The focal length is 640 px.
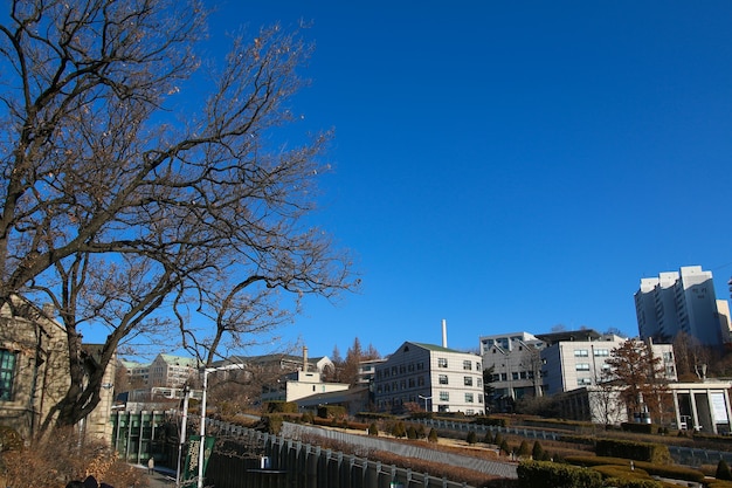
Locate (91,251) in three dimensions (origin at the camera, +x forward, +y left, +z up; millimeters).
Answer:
(11141, 4761, -122)

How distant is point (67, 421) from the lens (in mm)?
13984

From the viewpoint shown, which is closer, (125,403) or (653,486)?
(653,486)

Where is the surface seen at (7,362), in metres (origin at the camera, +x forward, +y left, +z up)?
(29.45, 16.45, -5.42)

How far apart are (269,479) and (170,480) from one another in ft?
30.2

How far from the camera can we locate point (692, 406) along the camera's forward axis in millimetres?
66250

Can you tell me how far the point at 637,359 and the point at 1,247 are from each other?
6217cm

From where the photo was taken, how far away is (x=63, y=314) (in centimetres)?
1249

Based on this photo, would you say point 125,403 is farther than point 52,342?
Yes

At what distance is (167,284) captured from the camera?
1392 centimetres

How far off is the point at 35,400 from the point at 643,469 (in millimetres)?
27264

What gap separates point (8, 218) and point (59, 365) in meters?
25.2

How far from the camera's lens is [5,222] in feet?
32.6

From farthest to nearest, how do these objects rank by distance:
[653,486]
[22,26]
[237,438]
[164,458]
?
[164,458], [237,438], [653,486], [22,26]

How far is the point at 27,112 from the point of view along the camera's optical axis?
1066 centimetres

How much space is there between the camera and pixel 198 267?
1313 cm

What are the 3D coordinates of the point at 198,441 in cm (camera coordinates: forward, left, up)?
(1912, 500, -589)

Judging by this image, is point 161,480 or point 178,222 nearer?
point 178,222

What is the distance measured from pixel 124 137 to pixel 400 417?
6381 cm

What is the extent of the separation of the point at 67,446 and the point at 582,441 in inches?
1293

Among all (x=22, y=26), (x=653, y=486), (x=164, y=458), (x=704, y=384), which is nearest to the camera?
(x=22, y=26)

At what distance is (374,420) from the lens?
59.2m

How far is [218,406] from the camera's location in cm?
4000
